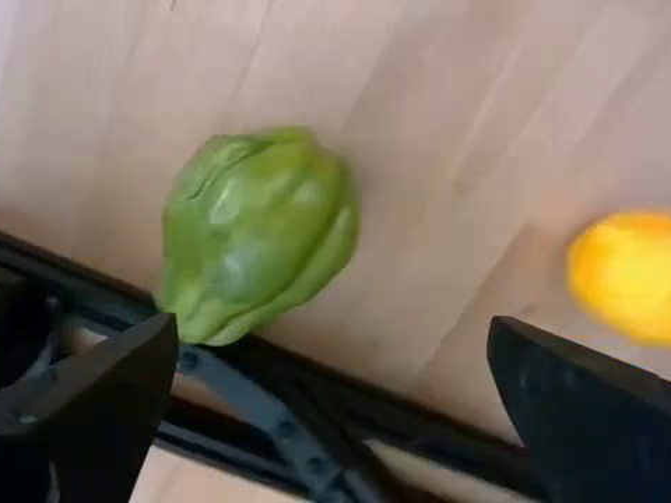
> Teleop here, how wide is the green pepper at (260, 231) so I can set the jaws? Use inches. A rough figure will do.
That'd be about 3 in.
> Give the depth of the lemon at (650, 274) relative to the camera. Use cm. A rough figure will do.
About 17 cm.
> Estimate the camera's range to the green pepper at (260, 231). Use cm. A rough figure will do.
Depth: 16 cm.
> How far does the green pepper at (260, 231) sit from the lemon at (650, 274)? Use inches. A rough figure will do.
roughly 6 in
